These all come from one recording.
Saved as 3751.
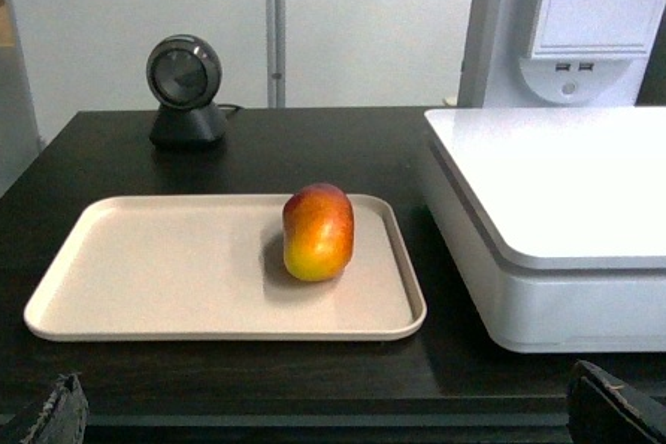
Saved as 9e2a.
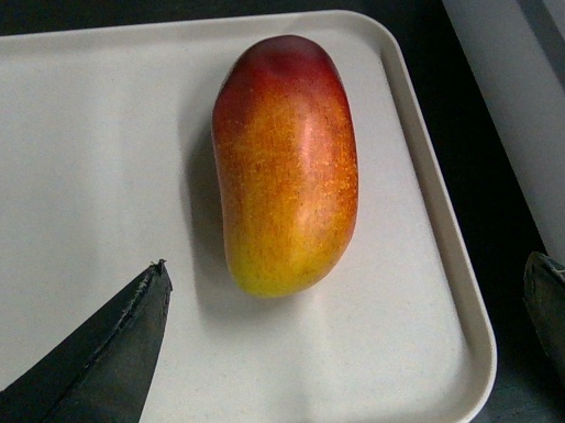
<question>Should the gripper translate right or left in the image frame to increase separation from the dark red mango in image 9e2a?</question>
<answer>Right</answer>
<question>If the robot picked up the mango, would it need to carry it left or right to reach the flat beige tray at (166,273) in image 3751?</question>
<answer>Left</answer>
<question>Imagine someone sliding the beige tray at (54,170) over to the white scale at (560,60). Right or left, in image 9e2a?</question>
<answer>Right</answer>
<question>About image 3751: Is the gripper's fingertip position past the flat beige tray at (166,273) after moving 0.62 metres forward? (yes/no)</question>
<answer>Yes</answer>
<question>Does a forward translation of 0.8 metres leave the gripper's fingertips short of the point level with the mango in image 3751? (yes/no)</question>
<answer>No</answer>
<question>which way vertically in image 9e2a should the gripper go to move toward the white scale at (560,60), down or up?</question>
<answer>Up</answer>
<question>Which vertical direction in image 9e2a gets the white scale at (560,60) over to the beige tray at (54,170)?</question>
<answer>Down</answer>
